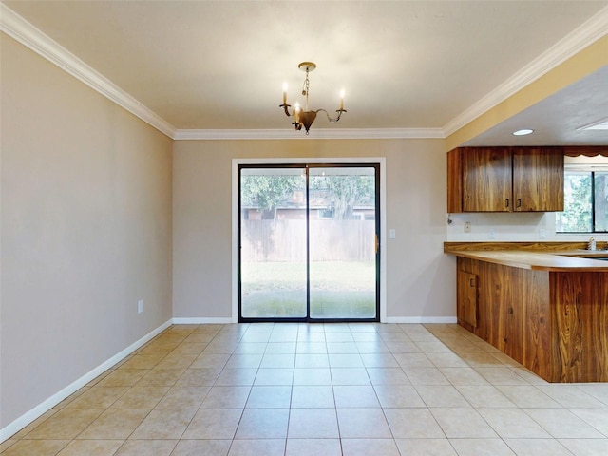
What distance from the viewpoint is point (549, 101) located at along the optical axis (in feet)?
8.09

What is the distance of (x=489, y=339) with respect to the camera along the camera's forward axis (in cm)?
344

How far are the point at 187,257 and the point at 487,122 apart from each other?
3.71 m

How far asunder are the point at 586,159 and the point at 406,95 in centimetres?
285

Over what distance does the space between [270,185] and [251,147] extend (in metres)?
0.54

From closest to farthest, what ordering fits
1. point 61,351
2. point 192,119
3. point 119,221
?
point 61,351 → point 119,221 → point 192,119

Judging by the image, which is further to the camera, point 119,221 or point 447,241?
point 447,241

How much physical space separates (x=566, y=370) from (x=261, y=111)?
11.7ft

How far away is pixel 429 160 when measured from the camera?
4.23m

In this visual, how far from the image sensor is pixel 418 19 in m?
1.96

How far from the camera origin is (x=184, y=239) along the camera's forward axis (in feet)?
13.9

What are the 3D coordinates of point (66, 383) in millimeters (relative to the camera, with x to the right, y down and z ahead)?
(-1748, 1146, 2428)

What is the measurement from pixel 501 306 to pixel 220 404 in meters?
2.74

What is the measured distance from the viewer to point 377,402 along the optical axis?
7.64ft

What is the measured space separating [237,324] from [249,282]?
543mm

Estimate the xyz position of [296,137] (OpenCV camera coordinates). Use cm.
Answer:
(-9, -116, 422)

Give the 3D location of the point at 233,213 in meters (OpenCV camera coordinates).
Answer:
(-0.91, -0.19, 4.23)

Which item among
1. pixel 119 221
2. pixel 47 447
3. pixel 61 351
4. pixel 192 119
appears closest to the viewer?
pixel 47 447

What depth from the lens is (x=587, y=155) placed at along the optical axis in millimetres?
4008

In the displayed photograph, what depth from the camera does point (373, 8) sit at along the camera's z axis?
1.86 metres

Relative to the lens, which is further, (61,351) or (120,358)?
(120,358)

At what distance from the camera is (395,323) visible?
13.8 feet
